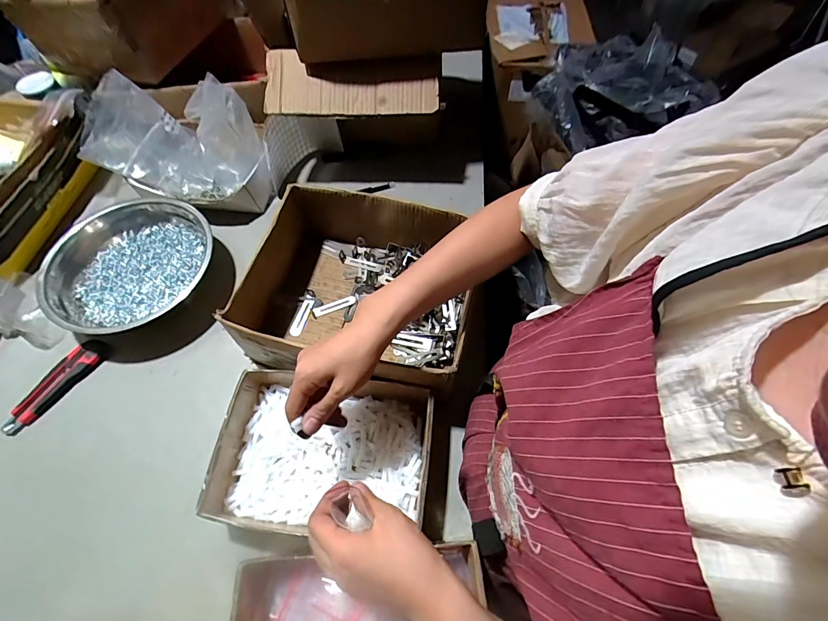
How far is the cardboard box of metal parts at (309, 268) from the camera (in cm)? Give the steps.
Edges: (216, 312), (462, 346)
Real size across the line of sight ≈ 36.6 cm
Apparent size = √((462 - 216)² + (346 - 312)²) = 248 px
Focal length ≈ 390 px
Distance = focal length × real size / apparent size = 390 × 36.6 / 248 = 57.6 cm
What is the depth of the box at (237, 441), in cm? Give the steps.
Edges: (212, 453), (430, 453)
Real size across the line of sight ≈ 27.3 cm
Apparent size = 430 - 212 = 218 px
Distance = focal length × real size / apparent size = 390 × 27.3 / 218 = 48.8 cm
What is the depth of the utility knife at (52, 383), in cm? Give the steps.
Edges: (2, 432), (102, 343)
Real size across the line of sight ≈ 19.3 cm
Apparent size = √((102 - 2)² + (432 - 343)²) = 134 px
Distance = focal length × real size / apparent size = 390 × 19.3 / 134 = 56.2 cm
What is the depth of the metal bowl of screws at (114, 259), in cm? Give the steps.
Edges: (40, 308), (209, 224)
Real size across the line of sight ≈ 29.8 cm
Apparent size = √((209 - 40)² + (308 - 224)²) = 189 px
Distance = focal length × real size / apparent size = 390 × 29.8 / 189 = 61.5 cm
